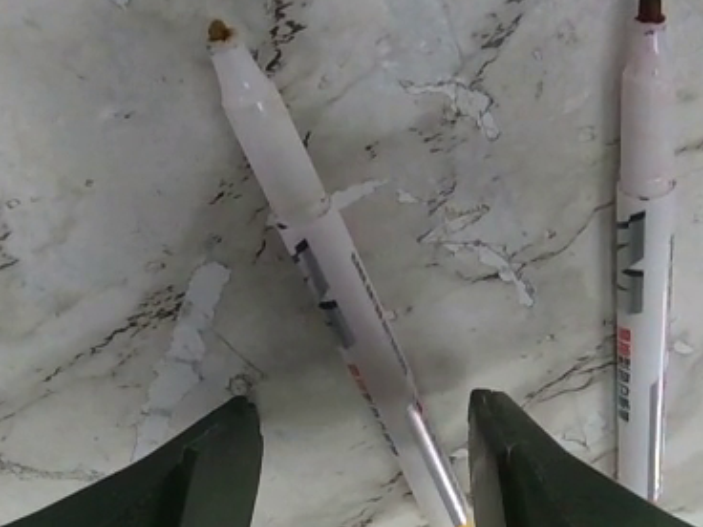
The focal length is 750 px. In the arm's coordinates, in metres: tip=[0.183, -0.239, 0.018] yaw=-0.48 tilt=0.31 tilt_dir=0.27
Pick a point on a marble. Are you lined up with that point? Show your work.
Marble: at (35, 274)
Going straight down, the gripper lands at: (360, 406)
Offset right in the picture ≈ -0.051 m
Offset up in the picture ≈ 0.038 m
Picture right, in the arm's axes = (cos(yaw), sin(yaw)) = (cos(-0.48), sin(-0.48)) = (0.887, -0.462)
Picture up, in the arm's axes = (-sin(yaw), cos(yaw)) = (0.462, 0.887)
Move = offset right × picture right + offset up × picture up = -0.051 × (0.887, -0.462) + 0.038 × (0.462, 0.887) = (-0.028, 0.057) m
Goal = tip + move = (0.183, -0.239) + (-0.028, 0.057) = (0.155, -0.182) m
Distance to move = √((-0.028)² + 0.057²) = 0.064 m
Lined up (within 0.02 m)? 0.064 ≥ 0.02, so no
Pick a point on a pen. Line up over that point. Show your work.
Pen: at (310, 226)
Going straight down, the gripper lands at: (360, 406)
Offset right in the picture ≈ -0.007 m
Offset up in the picture ≈ 0.044 m
Picture right, in the arm's axes = (cos(yaw), sin(yaw)) = (cos(-0.48), sin(-0.48)) = (0.887, -0.462)
Picture up, in the arm's axes = (-sin(yaw), cos(yaw)) = (0.462, 0.887)
Move = offset right × picture right + offset up × picture up = -0.007 × (0.887, -0.462) + 0.044 × (0.462, 0.887) = (0.014, 0.042) m
Goal = tip + move = (0.183, -0.239) + (0.014, 0.042) = (0.197, -0.197) m
Distance to move = √(0.014² + 0.042²) = 0.044 m
Lined up to begin with (within 0.02 m)? 0.044 ≥ 0.02, so no
